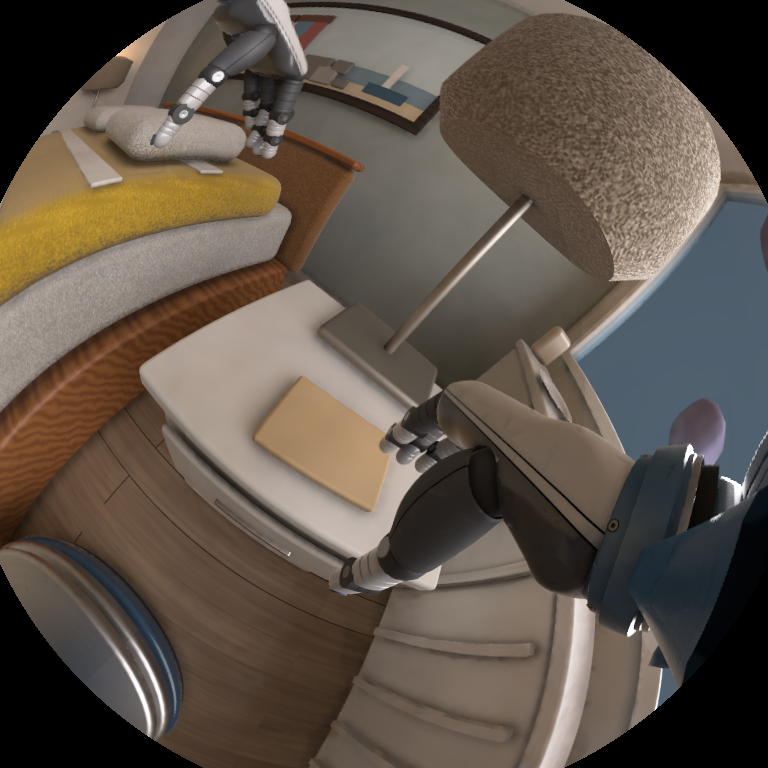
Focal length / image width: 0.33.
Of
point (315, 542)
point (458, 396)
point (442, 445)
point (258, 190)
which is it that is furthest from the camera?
point (258, 190)

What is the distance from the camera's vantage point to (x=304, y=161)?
2.490 feet

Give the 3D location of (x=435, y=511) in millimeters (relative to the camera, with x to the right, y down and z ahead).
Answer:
(21, 52, 94)

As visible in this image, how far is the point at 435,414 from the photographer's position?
0.606 feet

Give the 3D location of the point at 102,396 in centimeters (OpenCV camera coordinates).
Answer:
(-84.7, 3.8, 43.0)

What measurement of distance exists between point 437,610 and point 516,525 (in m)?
0.71

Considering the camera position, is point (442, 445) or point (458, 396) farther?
point (442, 445)

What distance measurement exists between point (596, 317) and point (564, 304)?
0.20 metres

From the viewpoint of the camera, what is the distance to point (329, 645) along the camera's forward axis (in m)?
0.51

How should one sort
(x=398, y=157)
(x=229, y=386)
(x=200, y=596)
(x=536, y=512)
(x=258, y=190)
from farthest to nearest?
(x=398, y=157)
(x=258, y=190)
(x=200, y=596)
(x=229, y=386)
(x=536, y=512)

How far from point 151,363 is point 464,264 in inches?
19.29

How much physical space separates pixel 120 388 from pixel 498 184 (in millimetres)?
1130

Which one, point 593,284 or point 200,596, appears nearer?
point 200,596

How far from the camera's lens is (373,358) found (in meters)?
0.48

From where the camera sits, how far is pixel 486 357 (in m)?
1.49

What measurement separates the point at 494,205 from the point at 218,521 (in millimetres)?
1776

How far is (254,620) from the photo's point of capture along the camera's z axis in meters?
0.46

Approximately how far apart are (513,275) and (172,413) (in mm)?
1478

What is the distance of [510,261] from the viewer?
3.740ft

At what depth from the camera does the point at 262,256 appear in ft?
2.97

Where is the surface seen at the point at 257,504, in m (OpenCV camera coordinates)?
(-0.199, 0.190, 0.338)

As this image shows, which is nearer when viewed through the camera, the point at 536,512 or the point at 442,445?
the point at 536,512

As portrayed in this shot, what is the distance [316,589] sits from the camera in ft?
2.09
